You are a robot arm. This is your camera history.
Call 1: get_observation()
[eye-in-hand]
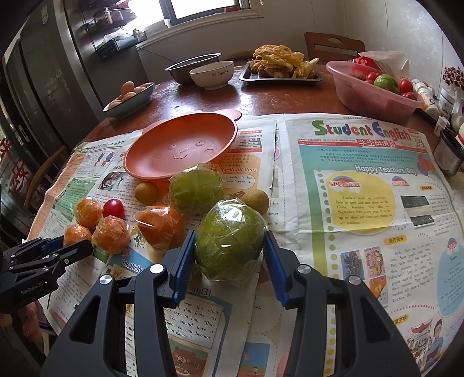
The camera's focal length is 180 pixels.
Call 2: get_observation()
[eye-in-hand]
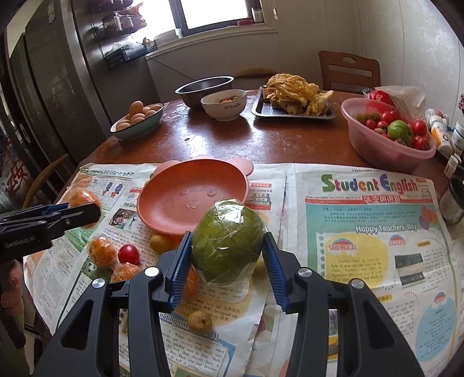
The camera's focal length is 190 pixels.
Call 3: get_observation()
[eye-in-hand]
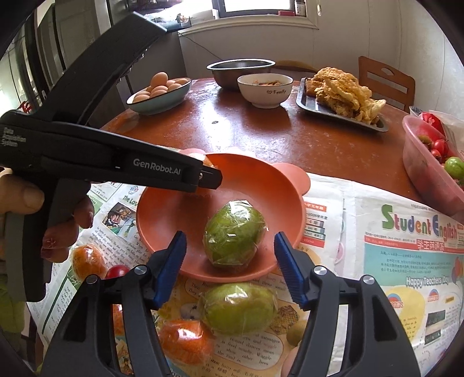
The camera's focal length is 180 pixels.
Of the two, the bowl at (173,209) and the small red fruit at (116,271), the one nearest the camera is the small red fruit.
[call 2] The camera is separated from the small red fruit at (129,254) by 18.7cm.
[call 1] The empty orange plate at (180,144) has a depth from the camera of 24.5cm.
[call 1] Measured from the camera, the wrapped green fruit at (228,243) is 9.4cm away.
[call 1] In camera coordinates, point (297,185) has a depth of 16.6cm.
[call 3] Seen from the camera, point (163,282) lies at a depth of 7.3cm.
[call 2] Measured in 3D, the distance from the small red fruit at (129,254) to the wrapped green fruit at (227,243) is 16.0cm.
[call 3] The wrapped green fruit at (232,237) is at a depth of 11.8cm.
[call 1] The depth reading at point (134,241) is 16.0cm.
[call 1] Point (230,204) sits 11.5cm from the camera.
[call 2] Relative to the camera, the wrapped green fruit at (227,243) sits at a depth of 9.4cm.
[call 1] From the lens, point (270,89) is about 33.9cm away.
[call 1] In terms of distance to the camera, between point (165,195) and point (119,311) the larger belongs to point (165,195).
